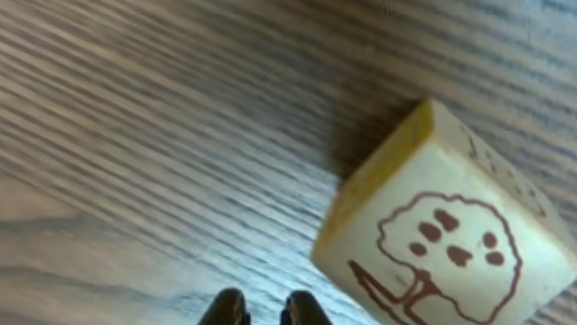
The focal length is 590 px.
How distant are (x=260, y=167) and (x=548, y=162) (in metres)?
0.057

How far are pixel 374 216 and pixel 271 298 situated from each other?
5.0 cm

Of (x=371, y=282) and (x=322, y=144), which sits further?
(x=322, y=144)

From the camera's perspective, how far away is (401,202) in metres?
0.094

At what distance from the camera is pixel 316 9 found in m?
0.114

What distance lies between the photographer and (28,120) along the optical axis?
5.37 inches

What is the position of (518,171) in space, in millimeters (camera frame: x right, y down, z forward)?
(44, 2, 116)

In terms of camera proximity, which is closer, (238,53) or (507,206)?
(507,206)

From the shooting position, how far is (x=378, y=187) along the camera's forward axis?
0.311 feet

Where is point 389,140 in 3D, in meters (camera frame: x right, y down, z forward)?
(0.019, -0.004, 0.114)

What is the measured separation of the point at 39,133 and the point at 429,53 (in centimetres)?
9.0

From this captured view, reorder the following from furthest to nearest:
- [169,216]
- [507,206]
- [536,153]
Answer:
[169,216] → [536,153] → [507,206]

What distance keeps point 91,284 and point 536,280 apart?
102 millimetres

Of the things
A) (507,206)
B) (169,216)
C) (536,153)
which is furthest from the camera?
(169,216)

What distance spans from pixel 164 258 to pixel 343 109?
5.6 centimetres

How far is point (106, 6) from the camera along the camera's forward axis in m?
0.123

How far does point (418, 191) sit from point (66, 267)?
0.095m

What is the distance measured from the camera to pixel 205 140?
0.420 feet

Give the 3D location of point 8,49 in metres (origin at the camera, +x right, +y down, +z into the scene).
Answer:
(-0.065, -0.026, 0.132)

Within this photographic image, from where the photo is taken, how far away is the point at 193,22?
120 millimetres

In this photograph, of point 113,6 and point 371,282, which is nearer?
point 371,282

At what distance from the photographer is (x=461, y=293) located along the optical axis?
3.75 inches

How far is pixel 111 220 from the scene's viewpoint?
0.140m
